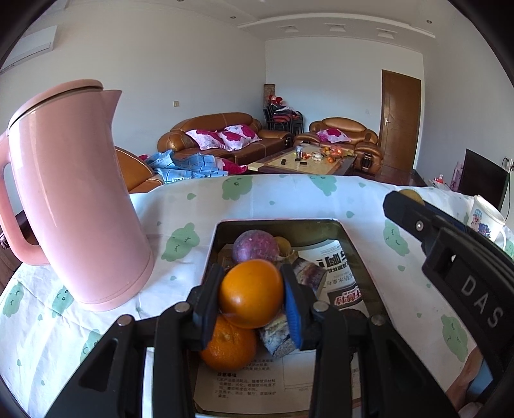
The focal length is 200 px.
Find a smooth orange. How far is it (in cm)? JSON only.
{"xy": [251, 293], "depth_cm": 9.1}
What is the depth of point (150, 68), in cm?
169.2
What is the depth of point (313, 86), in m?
3.333
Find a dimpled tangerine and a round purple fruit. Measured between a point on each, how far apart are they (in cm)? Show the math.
Dimpled tangerine: pixel (230, 344), depth ≈ 11.3 cm
Round purple fruit: pixel (255, 246), depth ≈ 19.0 cm
Gap across the image ≈ 6.1 cm
Depth gap = 19.0 - 11.3 = 7.7 cm
Distance = √(gap across the image² + depth gap²) = √(6.1² + 7.7²) = 9.8 cm
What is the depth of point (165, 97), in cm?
207.8
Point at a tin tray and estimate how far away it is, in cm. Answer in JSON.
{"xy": [210, 254], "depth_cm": 18.6}
